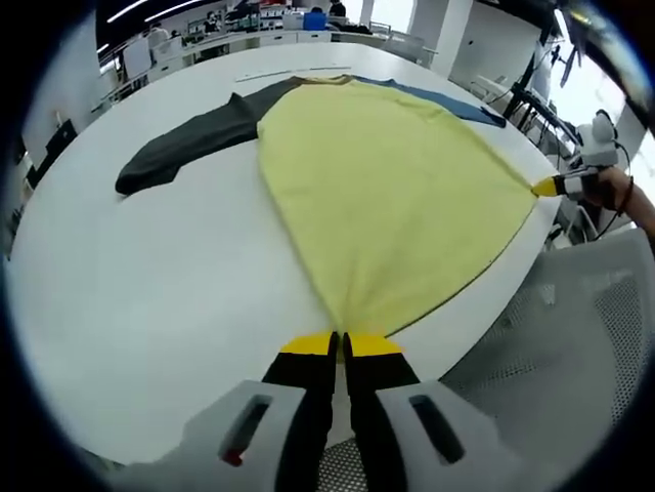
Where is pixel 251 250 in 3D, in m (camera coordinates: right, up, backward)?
(-0.064, -0.006, -0.152)

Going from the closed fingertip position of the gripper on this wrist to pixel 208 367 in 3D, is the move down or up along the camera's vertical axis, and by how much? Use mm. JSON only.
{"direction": "down", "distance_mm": 31}

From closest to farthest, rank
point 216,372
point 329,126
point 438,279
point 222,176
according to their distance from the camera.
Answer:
point 216,372, point 438,279, point 222,176, point 329,126

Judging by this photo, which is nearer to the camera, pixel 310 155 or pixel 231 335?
pixel 231 335

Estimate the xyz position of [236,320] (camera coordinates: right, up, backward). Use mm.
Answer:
(-66, -51, -126)

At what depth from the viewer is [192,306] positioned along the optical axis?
0.125 meters

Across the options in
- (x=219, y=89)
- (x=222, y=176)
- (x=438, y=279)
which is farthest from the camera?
(x=219, y=89)

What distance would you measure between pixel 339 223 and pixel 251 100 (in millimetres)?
269

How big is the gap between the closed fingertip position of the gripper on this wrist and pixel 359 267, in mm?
45

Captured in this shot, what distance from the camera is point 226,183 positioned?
0.184m

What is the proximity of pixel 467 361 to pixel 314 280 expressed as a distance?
0.426 ft

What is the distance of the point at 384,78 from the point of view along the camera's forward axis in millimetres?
399

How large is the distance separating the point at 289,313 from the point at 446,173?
0.713 ft

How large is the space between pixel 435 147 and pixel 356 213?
0.547ft

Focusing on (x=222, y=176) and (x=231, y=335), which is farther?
(x=222, y=176)

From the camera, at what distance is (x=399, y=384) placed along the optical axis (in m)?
0.064

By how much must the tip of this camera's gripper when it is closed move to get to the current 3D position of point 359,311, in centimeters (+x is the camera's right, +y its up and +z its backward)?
(1.7, 0.6, -1.2)

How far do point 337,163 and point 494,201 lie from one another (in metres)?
0.193

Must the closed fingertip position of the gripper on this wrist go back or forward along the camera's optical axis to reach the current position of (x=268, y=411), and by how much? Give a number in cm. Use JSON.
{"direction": "back", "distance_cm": 7.6}

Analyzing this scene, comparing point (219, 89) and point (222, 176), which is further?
point (219, 89)

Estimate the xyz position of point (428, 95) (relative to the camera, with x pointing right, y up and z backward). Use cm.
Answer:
(20.1, 32.3, -36.5)

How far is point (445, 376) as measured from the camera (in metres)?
0.116

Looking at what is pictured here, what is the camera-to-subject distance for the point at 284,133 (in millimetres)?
221

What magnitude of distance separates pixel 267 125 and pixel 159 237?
179 mm

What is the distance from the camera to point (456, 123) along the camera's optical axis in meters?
0.291

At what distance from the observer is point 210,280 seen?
13.7 centimetres

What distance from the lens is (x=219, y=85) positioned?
33.4cm
